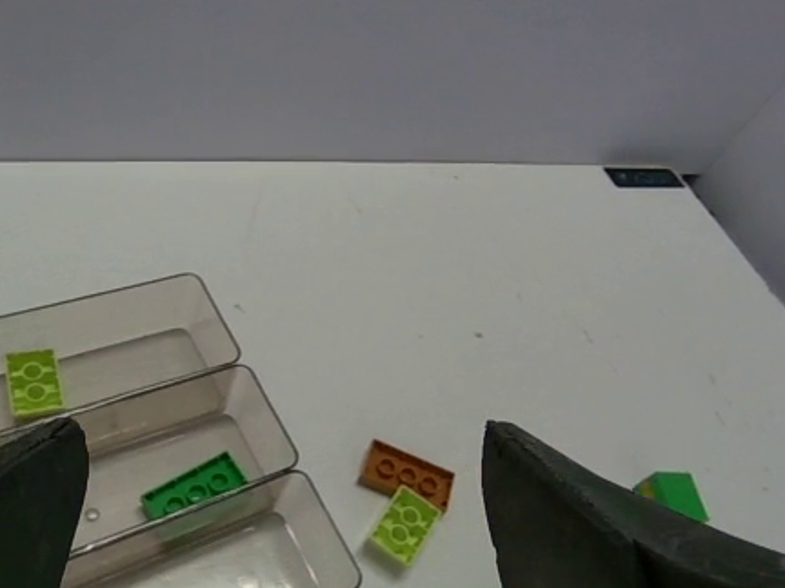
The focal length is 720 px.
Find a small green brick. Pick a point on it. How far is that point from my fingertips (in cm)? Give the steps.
Where the fingertips would meet: at (280, 437), depth ~ 14.9 cm
Small green brick: at (31, 369), depth ~ 45.8 cm
Forward = object depth - fingertip depth = 45.8 - 14.9 = 30.9 cm
Right of the fingertips ~ -17.1 cm
Down from the fingertips ~ -0.9 cm
Total distance = sqrt(forward**2 + right**2 + down**2) = sqrt(30.9**2 + (-17.1)**2 + (-0.9)**2) = 35.3 cm
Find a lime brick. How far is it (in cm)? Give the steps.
Position in the image: (406, 523)
Edges: (388, 554), (421, 498)
Size in pixels = sqrt((421 - 388)**2 + (554 - 498)**2) = 65 px
Physical size ~ 4.4 cm
Depth = focal length * physical size / size in pixels = 720 * 4.4 / 65 = 48.7 cm
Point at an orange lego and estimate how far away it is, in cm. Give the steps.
Position in the image: (389, 469)
Edges: (366, 461), (450, 495)
Size in pixels = sqrt((450 - 366)**2 + (495 - 461)**2) = 91 px
Physical size ~ 6.4 cm
Depth = focal length * physical size / size in pixels = 720 * 6.4 / 91 = 50.6 cm
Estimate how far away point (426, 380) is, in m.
0.566
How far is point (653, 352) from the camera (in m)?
0.652
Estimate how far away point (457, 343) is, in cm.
59.7
